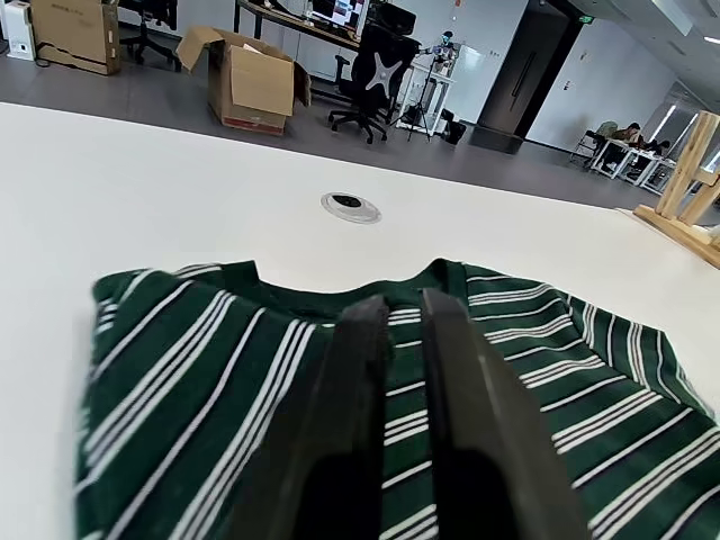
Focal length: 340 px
Of the spot at <341, 251> and the spot at <207, 502>, the more distant from the viewpoint is the spot at <341, 251>.
From the viewpoint of this photo, the spot at <69, 221> is 23.0 cm away.
Seen from the camera, the spot at <651, 480> lies at a depth of 18.5 cm.
The distance between the lens and the spot at <145, 450> is 13.0 cm.
